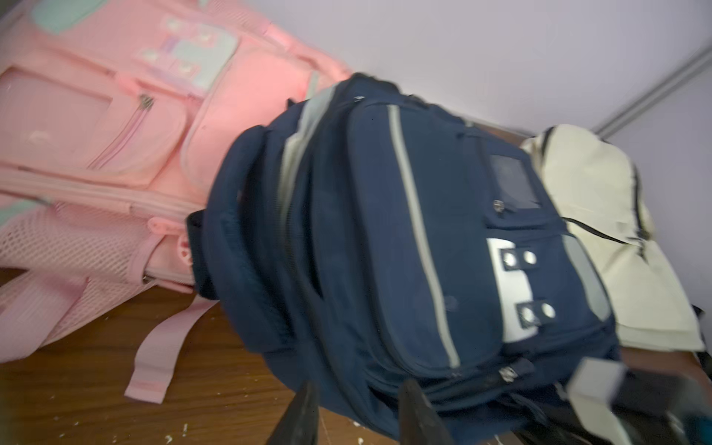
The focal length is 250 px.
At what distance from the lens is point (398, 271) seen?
0.163 m

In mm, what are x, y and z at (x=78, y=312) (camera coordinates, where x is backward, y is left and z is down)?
(-181, 202, 57)

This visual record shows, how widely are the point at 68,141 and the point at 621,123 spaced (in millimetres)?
937

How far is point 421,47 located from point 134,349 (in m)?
0.533

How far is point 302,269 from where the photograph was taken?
0.153m

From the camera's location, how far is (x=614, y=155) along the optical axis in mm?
485

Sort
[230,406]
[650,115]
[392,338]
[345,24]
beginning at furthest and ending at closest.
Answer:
[650,115] → [345,24] → [230,406] → [392,338]

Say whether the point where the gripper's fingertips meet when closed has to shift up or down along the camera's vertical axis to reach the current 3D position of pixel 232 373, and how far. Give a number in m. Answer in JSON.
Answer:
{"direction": "down", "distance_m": 0.063}

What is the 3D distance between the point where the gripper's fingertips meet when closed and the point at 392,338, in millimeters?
56

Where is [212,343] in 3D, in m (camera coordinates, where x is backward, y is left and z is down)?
(-0.214, 0.122, 0.092)

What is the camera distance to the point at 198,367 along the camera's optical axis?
0.203 metres

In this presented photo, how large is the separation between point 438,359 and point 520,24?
1.740 feet

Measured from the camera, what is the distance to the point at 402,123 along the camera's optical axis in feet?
0.687

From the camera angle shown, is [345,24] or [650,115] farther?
[650,115]

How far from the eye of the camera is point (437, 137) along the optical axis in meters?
0.231

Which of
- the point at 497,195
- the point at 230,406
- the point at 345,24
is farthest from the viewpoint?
the point at 345,24

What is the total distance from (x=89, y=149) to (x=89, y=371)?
16.1 centimetres

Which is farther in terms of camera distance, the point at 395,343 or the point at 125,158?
the point at 125,158

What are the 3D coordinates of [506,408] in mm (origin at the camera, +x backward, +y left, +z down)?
(-206, -126, 139)

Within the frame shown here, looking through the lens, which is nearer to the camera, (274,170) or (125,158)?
(274,170)

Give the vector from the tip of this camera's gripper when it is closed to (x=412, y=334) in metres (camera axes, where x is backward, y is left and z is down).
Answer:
(-0.059, -0.036, 0.011)

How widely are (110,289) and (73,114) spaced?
5.81 inches

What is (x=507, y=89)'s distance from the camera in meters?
0.512

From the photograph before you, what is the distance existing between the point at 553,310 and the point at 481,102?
0.452 m

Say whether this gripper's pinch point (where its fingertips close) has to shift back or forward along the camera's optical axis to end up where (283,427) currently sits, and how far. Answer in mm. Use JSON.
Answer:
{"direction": "back", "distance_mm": 28}

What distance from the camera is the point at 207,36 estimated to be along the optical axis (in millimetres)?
292

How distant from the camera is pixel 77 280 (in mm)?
180
